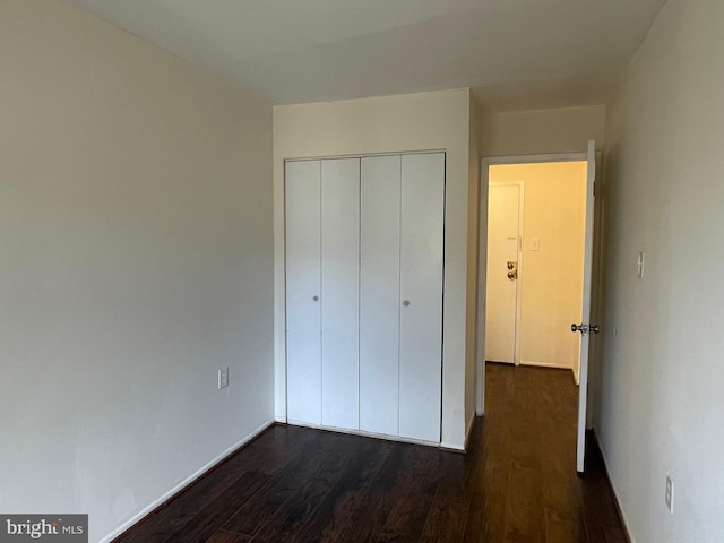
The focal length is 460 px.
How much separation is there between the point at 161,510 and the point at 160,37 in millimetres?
2306

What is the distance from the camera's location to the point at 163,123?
2.29 metres

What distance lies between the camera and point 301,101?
3.12 metres

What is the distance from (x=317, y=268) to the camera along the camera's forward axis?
326 cm

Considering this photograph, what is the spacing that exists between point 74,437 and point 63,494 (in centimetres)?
22

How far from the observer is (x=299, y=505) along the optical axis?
7.77 feet

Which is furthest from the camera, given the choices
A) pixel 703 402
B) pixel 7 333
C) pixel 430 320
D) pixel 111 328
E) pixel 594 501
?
pixel 430 320

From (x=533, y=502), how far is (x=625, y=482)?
0.46m

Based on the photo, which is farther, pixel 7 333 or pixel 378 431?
pixel 378 431

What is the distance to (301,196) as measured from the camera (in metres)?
3.25

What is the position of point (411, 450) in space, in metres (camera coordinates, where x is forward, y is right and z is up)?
(2.99, 0.32, -1.17)

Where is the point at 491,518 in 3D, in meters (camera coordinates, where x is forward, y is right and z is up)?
(2.26, 0.64, -1.22)

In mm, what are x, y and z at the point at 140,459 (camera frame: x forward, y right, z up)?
(2211, -1069, -910)

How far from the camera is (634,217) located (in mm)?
2211

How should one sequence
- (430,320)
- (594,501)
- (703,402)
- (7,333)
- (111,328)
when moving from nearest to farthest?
(703,402)
(7,333)
(111,328)
(594,501)
(430,320)

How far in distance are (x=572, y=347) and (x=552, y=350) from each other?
0.23m

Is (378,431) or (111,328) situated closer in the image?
(111,328)

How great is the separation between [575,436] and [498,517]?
123cm

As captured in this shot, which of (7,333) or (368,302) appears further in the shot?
(368,302)

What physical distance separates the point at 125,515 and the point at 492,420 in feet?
8.22

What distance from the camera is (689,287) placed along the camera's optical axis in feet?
4.77

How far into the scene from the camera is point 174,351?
7.87 ft

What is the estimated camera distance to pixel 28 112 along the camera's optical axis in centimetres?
168
